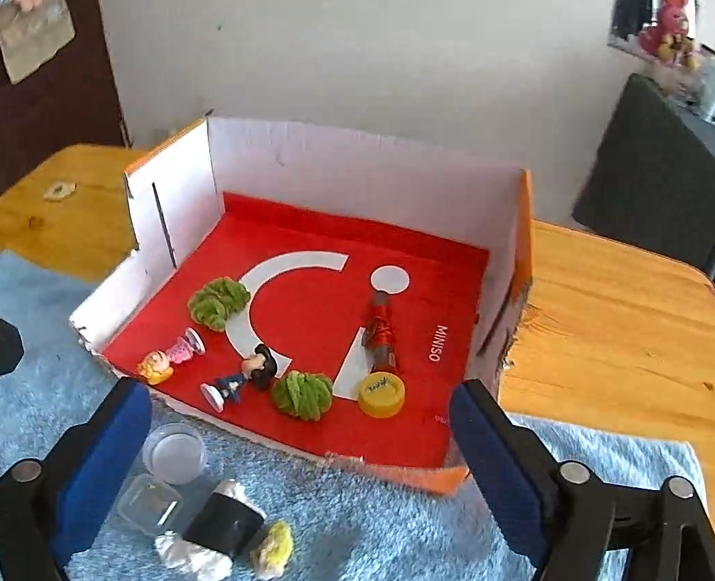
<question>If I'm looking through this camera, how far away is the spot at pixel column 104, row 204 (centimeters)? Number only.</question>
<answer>42.9</answer>
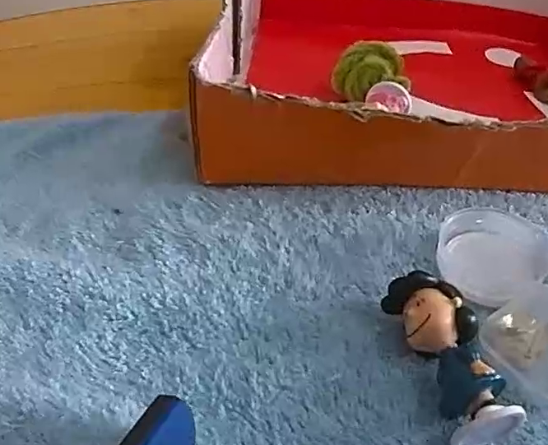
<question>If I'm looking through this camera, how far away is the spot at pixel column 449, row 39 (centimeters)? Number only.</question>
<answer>34.7</answer>
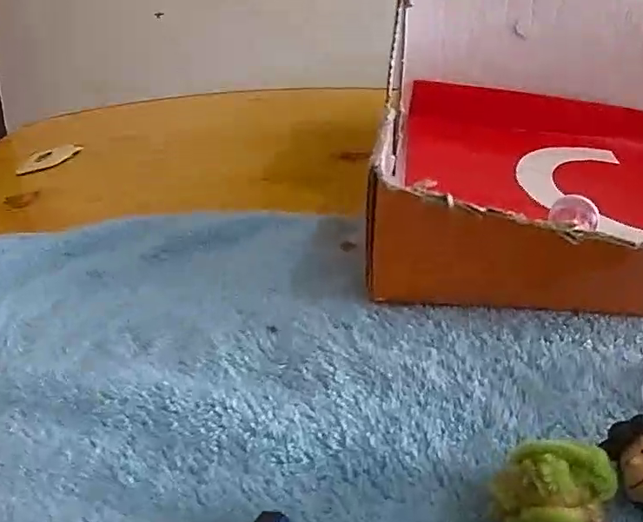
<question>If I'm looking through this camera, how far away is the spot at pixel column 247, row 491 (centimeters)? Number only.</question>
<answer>12.6</answer>
